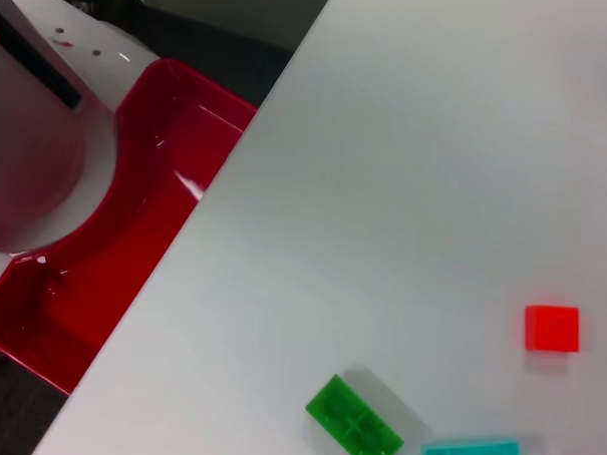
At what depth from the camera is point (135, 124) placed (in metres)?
0.715

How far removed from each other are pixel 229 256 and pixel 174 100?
559 millimetres

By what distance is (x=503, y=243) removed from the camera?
0.735 feet

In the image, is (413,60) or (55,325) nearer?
(413,60)

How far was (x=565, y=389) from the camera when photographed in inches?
8.43

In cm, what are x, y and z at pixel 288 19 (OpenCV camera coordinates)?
(-2.2, -30.4, 89.3)

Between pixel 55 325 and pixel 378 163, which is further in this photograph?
pixel 55 325

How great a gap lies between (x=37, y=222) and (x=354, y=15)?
503 mm

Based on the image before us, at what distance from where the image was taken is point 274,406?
216mm

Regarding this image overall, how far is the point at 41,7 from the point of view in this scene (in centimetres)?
80.3

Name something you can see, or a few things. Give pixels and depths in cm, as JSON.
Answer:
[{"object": "red block", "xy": [553, 328], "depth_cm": 21.0}, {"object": "red container", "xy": [97, 280], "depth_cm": 74.4}]

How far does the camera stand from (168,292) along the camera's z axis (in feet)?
0.736

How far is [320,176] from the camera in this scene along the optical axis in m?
0.231

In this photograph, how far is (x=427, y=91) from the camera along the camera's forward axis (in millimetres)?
236

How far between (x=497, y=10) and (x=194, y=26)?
2.745 ft

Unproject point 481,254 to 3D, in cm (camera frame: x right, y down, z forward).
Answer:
(6.5, 1.0, 22.4)

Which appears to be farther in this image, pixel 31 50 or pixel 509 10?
pixel 31 50

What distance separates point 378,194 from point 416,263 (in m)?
0.029
